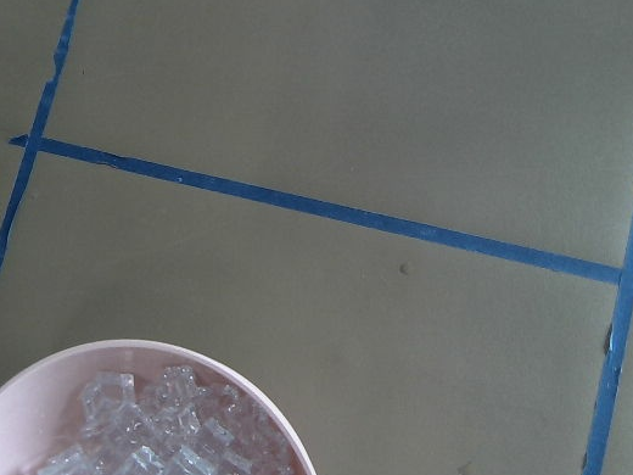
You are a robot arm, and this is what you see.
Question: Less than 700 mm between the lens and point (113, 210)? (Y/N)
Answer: Y

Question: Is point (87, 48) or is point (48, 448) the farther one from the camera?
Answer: point (87, 48)

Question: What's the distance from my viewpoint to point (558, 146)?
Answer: 360 mm

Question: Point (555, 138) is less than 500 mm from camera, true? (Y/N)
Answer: Y

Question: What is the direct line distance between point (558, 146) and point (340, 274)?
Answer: 159 mm

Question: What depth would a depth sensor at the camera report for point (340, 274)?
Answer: 365 mm

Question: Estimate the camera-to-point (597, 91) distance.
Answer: 362 mm

